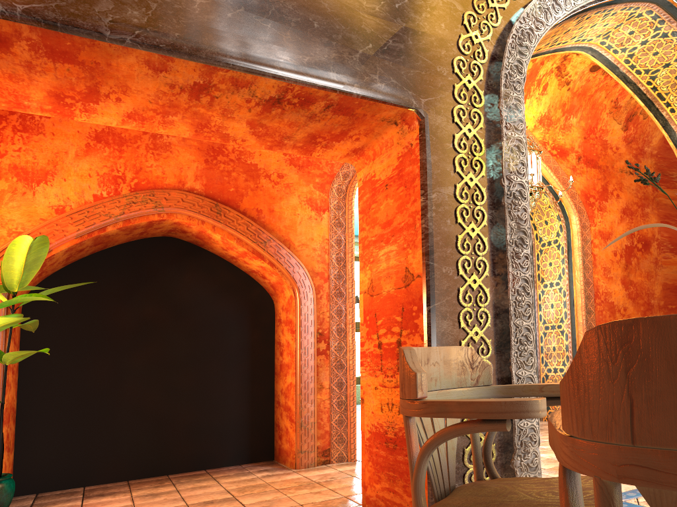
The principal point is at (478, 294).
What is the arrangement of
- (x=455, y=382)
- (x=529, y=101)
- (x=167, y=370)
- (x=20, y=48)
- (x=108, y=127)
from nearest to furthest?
(x=455, y=382)
(x=20, y=48)
(x=108, y=127)
(x=167, y=370)
(x=529, y=101)

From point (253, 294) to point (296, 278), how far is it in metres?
0.89

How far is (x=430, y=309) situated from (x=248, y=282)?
406 cm

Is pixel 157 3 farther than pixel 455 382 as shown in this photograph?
Yes

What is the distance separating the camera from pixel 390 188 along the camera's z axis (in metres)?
4.01

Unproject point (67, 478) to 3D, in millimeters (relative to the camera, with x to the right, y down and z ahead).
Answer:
(-4025, 1840, 5610)

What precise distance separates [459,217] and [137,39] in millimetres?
1968

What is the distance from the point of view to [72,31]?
2.63 meters

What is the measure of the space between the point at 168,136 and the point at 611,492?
246 inches

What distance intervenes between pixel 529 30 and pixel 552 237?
519cm

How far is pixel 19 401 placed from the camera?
5474 millimetres

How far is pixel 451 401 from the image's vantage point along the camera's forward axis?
160 centimetres

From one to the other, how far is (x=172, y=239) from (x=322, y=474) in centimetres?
317

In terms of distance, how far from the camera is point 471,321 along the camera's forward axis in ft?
12.0

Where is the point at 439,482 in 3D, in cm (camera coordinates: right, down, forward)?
(-11, 66, 197)

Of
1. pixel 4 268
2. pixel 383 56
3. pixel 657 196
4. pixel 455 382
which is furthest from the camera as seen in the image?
pixel 657 196

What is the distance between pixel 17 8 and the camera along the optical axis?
2516 millimetres

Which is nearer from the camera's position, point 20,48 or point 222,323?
point 20,48

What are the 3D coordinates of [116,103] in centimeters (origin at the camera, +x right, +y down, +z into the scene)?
(-213, -113, 333)

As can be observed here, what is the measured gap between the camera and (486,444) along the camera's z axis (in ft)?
7.28

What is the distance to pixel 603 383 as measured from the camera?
762mm

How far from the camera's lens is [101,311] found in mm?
5918

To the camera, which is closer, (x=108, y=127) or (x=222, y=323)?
(x=108, y=127)
